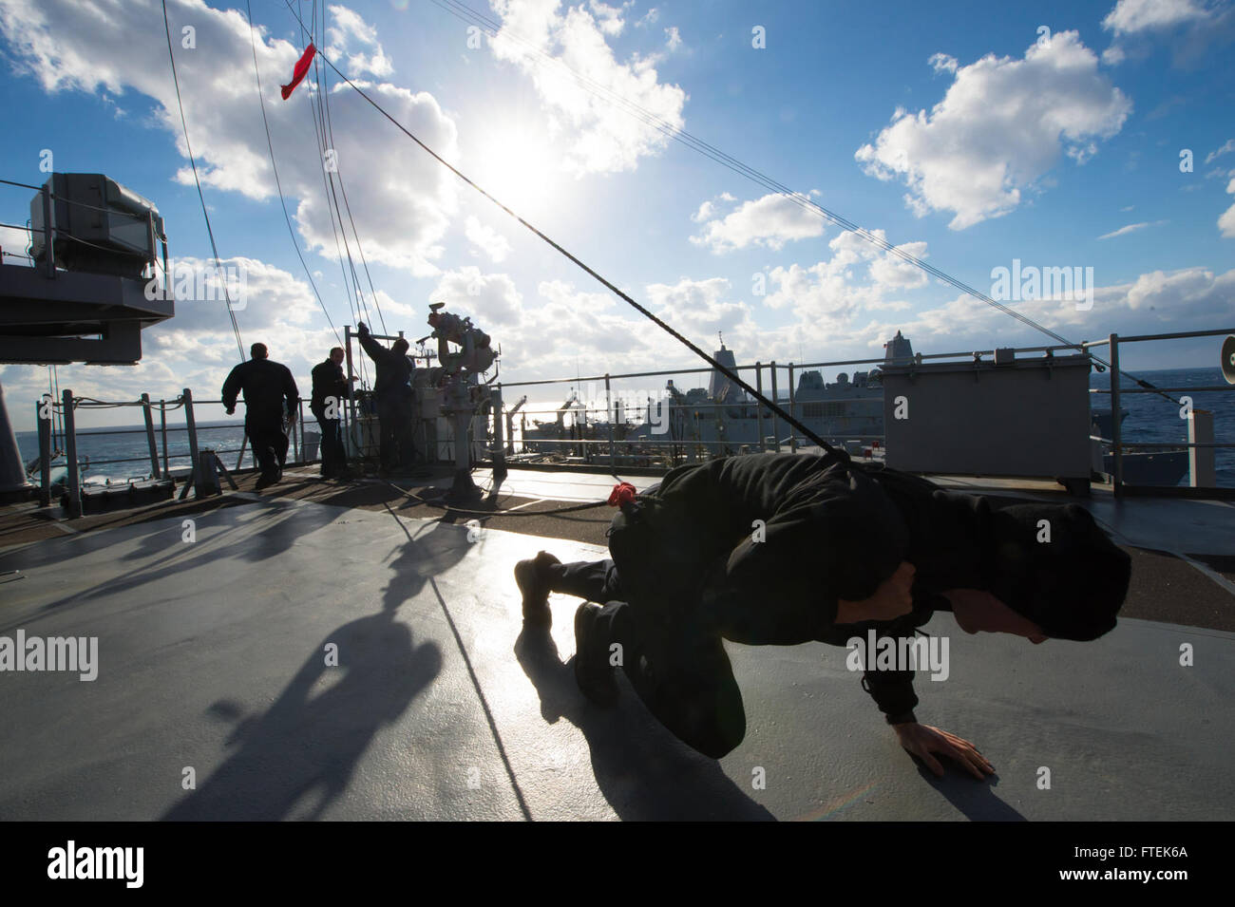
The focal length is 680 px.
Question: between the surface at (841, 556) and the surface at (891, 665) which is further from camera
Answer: The surface at (891, 665).

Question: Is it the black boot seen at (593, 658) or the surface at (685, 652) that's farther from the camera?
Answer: The black boot seen at (593, 658).

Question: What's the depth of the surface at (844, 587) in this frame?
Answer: 1.01 meters.

